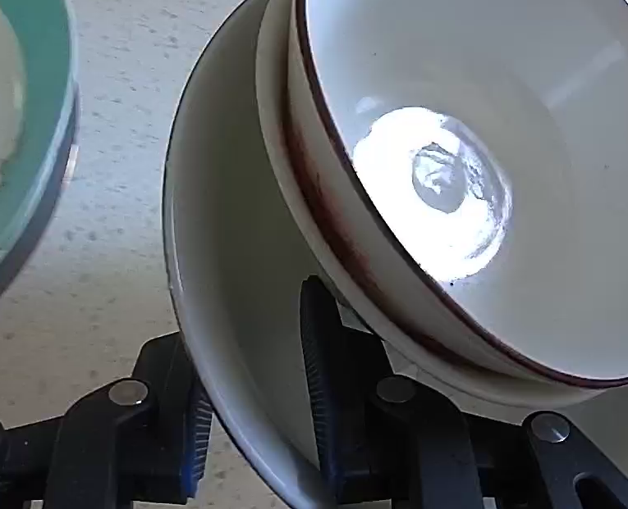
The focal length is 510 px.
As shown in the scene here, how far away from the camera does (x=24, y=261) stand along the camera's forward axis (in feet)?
0.632

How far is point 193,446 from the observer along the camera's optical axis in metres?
0.078

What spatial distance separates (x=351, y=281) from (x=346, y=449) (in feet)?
0.091

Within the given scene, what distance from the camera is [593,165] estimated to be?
0.126m

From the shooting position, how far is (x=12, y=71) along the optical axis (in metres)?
0.195

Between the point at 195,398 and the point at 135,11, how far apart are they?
0.762 feet

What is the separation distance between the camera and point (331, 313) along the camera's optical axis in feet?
0.320

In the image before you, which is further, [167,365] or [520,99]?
[520,99]

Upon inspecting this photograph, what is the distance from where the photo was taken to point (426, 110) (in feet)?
0.405

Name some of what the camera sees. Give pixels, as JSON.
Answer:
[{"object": "pale plate", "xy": [229, 296]}]

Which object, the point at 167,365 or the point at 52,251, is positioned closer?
the point at 167,365

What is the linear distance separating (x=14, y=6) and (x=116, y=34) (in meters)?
0.058

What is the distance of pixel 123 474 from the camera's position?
68mm

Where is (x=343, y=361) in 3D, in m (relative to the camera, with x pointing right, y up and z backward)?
(0.005, -0.019, -0.090)

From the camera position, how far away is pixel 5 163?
0.596 ft

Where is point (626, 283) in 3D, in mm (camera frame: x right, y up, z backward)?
(79, -10, -112)

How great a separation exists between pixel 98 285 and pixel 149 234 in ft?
0.108

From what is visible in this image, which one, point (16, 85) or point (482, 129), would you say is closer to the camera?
point (482, 129)
